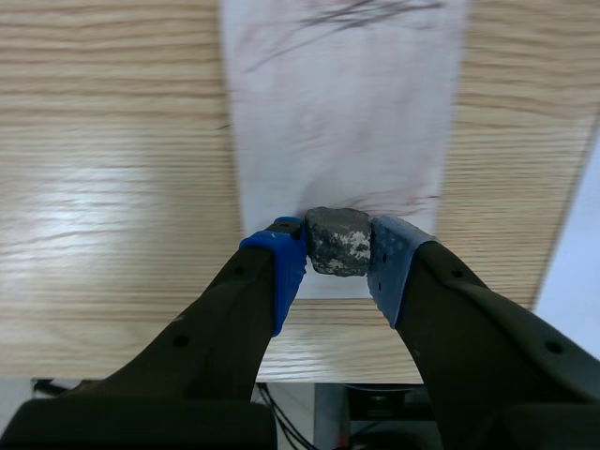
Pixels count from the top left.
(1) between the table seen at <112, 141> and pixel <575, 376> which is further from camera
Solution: the table seen at <112, 141>
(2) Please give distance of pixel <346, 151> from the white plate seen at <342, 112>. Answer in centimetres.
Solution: 1.1 centimeters
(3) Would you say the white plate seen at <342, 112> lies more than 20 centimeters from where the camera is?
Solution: no
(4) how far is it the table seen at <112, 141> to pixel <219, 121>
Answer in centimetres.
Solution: 3.6 centimeters
